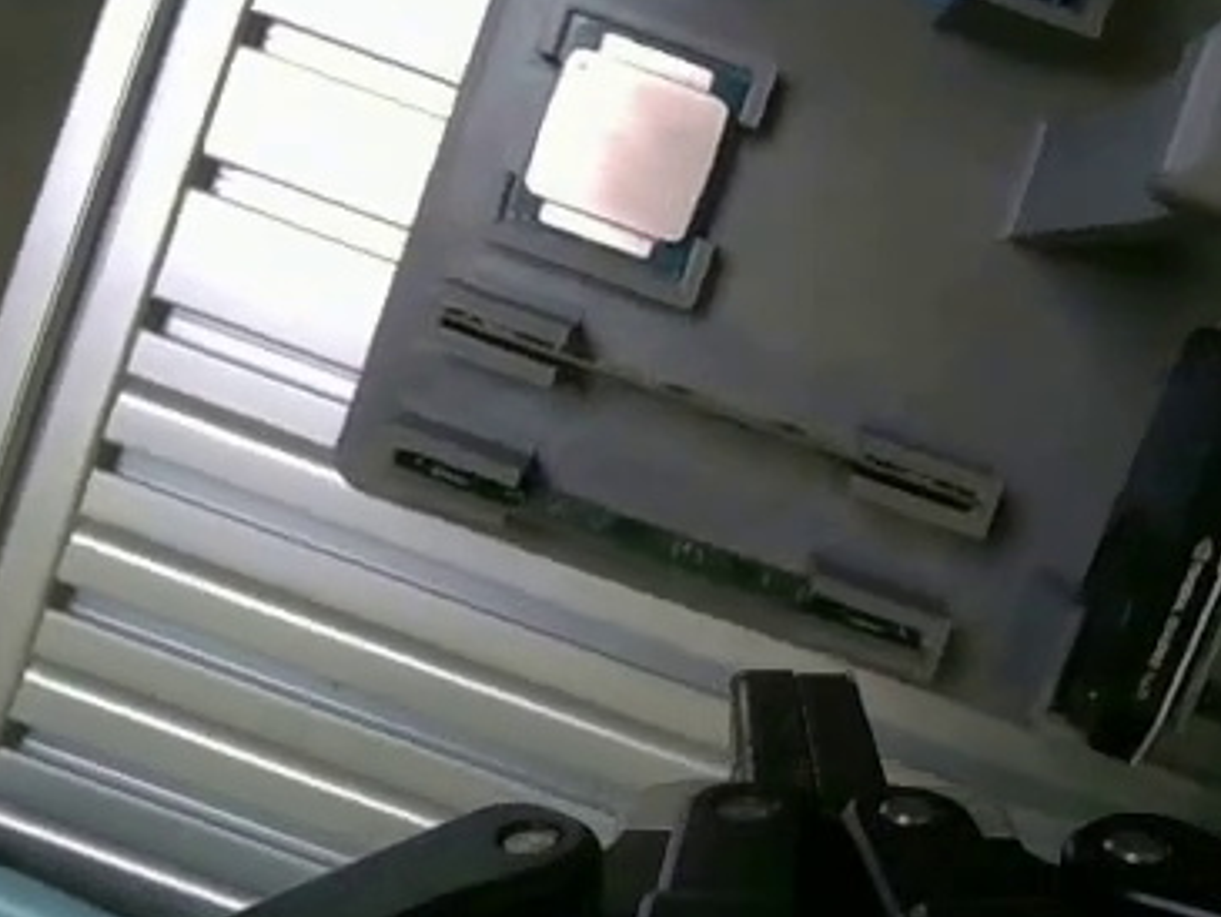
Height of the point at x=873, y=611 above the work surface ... 1.0 in
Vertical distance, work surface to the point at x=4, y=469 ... 0.0 in
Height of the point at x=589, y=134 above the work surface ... 0.9 in
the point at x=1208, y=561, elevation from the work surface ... 3.2 in
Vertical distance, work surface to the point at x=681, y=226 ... 0.9 in
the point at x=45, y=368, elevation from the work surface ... 0.0 in
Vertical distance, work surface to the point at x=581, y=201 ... 0.9 in
